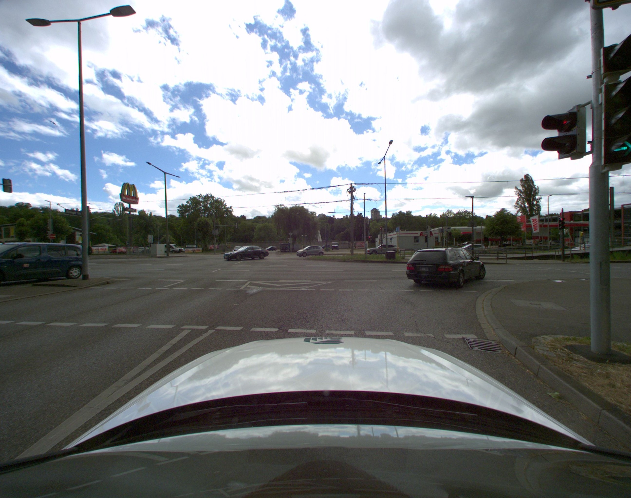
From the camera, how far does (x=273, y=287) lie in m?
9.04

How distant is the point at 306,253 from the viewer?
3163 centimetres

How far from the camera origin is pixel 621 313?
516cm

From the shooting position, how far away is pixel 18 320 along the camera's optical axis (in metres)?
5.11

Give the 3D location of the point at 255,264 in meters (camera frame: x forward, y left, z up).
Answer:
(19.57, 5.33, -1.35)

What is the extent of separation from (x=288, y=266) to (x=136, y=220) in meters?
47.0

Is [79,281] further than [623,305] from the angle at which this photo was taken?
Yes

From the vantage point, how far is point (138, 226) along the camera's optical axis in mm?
48373

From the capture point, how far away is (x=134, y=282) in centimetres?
1067

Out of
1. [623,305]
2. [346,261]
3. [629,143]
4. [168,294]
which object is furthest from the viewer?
[346,261]

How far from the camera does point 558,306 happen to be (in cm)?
572

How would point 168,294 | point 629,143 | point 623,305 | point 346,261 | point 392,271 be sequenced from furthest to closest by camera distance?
point 346,261, point 392,271, point 168,294, point 623,305, point 629,143

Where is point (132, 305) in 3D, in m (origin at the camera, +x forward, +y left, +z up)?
(6.34, 5.04, -1.54)

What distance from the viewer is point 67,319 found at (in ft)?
16.9

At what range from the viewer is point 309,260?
22.7 m

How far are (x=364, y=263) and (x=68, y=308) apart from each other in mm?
16476

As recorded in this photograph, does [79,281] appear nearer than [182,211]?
Yes

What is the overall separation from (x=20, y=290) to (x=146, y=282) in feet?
11.7

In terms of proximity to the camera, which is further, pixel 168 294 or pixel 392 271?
pixel 392 271

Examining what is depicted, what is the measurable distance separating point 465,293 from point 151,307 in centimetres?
916

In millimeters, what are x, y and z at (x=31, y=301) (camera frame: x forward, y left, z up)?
(6951, 8494, -1573)

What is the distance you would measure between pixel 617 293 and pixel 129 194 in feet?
221

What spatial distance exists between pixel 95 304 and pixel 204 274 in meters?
6.75
